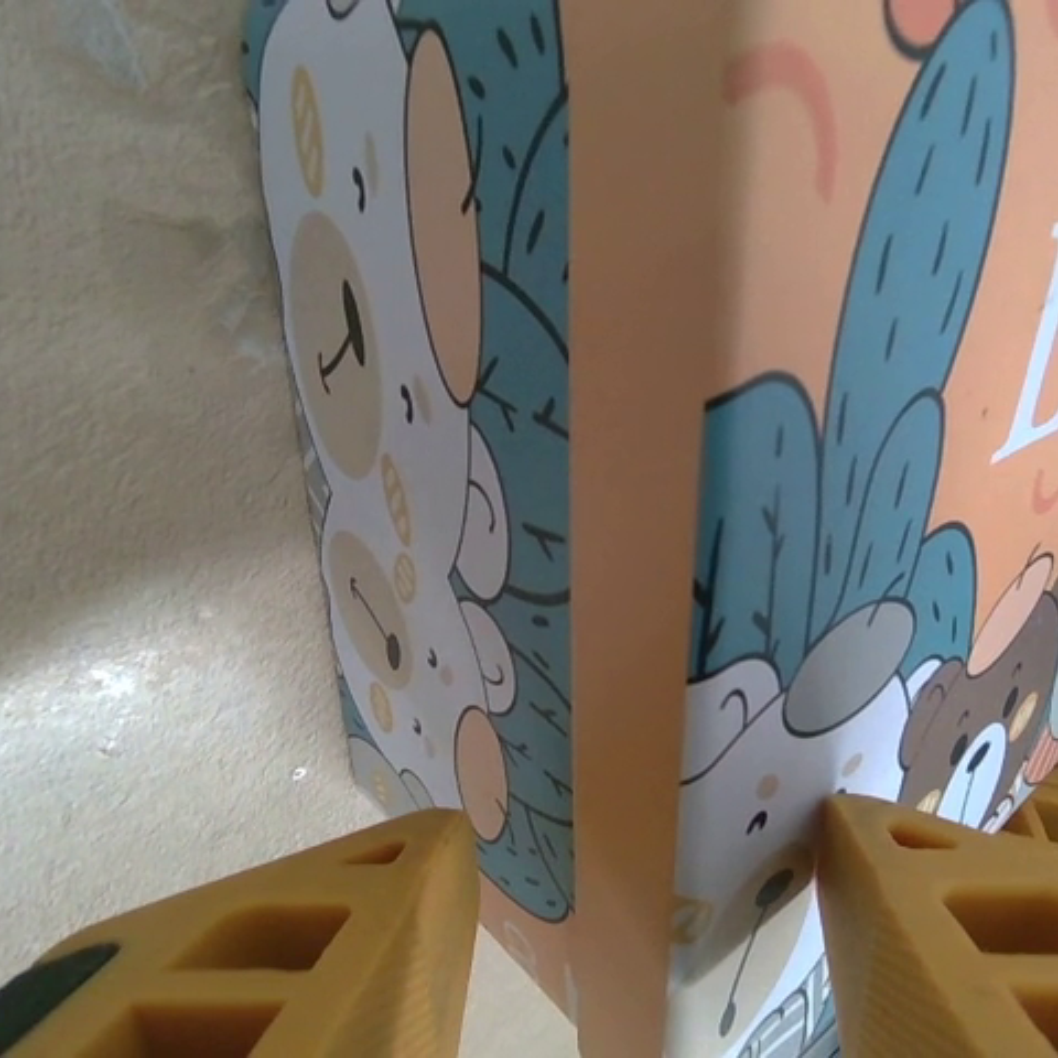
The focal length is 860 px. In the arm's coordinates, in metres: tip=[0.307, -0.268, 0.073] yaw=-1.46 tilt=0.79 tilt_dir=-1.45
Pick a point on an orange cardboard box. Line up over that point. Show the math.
Orange cardboard box: at (662, 554)
Spot straight below the gripper: (637, 837)
Error right in the image ~ -0.010 m, after correcting for the viewing angle (in raw pixels, the point is right of the landing spot)
Error up in the image ~ 0.043 m
Image right, in the arm's axes = (cos(yaw), sin(yaw)) = (cos(-1.46), sin(-1.46)) = (0.111, -0.994)
Image up, in the arm's axes = (-sin(yaw), cos(yaw)) = (0.994, 0.111)
Move = error right * image right + error up * image up = -0.010 * (0.111, -0.994) + 0.043 * (0.994, 0.111) = (0.042, 0.015) m
Goal = tip + move = (0.307, -0.268) + (0.042, 0.015) = (0.349, -0.253) m
Distance to move = sqrt(0.042**2 + 0.015**2) = 0.045 m
Lined up to begin with (within 0.02 m)? 0.045 >= 0.02, so no
